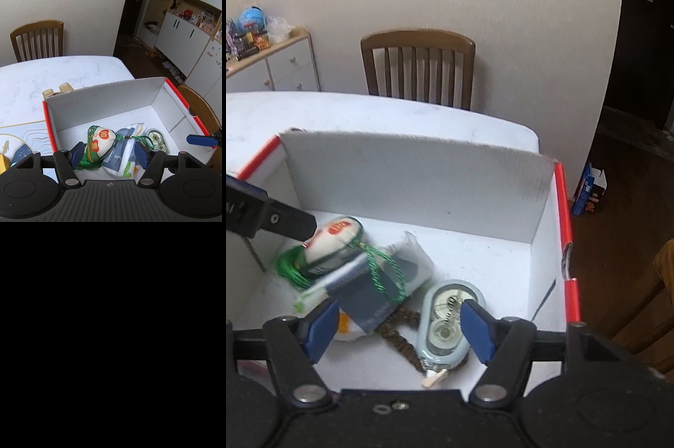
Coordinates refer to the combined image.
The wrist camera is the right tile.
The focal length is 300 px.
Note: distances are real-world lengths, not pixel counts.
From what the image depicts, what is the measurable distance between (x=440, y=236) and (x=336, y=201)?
125 mm

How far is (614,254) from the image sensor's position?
1.317m

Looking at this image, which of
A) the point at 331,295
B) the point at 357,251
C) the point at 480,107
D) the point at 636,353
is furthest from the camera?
the point at 480,107

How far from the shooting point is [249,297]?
25.7cm

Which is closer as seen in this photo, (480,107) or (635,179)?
(480,107)

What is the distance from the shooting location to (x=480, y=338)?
0.340 ft

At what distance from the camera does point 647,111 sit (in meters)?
2.260

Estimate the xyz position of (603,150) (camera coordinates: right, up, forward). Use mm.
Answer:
(1098, 509, 1945)

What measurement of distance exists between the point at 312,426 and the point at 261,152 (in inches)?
11.32

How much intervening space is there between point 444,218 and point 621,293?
3.865ft

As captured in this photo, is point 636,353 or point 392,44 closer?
point 636,353

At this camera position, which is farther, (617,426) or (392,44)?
(392,44)

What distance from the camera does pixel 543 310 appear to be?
0.724 ft

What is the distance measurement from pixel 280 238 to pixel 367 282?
15.1 cm

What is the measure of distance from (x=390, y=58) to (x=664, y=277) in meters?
1.186

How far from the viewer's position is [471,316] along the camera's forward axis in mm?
116

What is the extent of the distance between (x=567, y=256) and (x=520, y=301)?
0.337ft

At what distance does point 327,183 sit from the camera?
1.036 ft

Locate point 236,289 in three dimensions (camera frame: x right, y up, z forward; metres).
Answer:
(-0.200, -0.063, 0.235)

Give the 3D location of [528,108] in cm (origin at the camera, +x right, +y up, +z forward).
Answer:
(33.7, 47.4, 118.5)

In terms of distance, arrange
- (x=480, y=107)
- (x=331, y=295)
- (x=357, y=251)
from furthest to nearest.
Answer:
(x=480, y=107), (x=357, y=251), (x=331, y=295)

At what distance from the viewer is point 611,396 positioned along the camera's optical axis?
53 mm

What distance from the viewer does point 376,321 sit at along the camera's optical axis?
0.223 m
